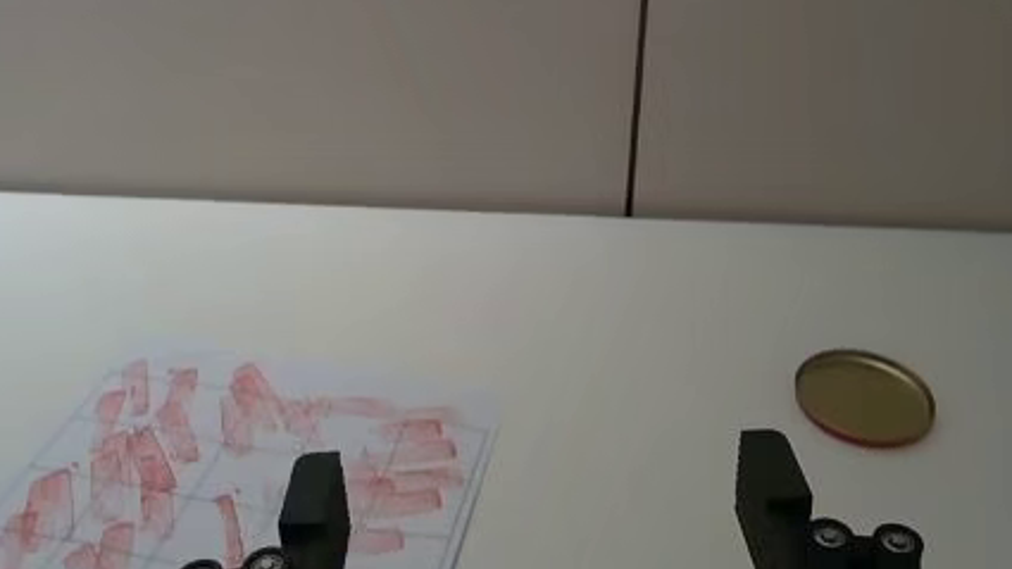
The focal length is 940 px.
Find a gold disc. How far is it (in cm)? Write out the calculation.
Location: (860, 396)
Edge pixels: (796, 375), (931, 420)
Apparent size = √((931 - 796)² + (420 - 375)²) = 142 px
Physical size ≈ 6.4 cm
Distance = focal length × physical size / apparent size = 940 × 6.4 / 142 = 42.4 cm
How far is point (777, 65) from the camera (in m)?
0.537
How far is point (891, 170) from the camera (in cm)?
56.8
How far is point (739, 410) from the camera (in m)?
0.447
